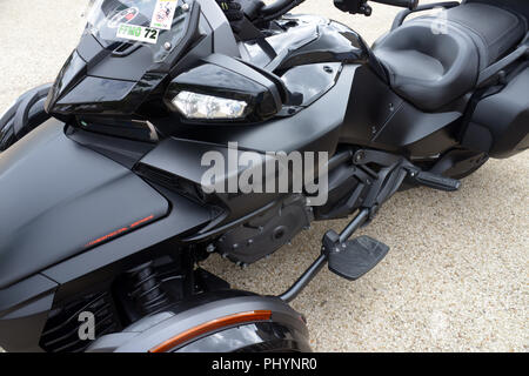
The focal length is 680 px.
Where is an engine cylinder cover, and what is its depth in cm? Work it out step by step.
Position in the image: (266, 232)
Edge pixels: (225, 255), (309, 208)
Size in pixels = sqrt((309 - 225)^2 + (255 - 208)^2) = 96 px
True size: about 30.8 cm
Depth = focal length * true size / size in pixels = 680 * 30.8 / 96 = 218.2 cm
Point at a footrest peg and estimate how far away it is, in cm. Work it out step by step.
Position in the image: (356, 256)
Edge pixels: (329, 267), (387, 246)
Size in pixels = sqrt((387 - 329)^2 + (267 - 246)^2) = 62 px
True size: about 21.4 cm
Depth = focal length * true size / size in pixels = 680 * 21.4 / 62 = 234.7 cm
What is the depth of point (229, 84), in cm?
177.7
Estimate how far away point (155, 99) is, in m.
1.830
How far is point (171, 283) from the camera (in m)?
2.025
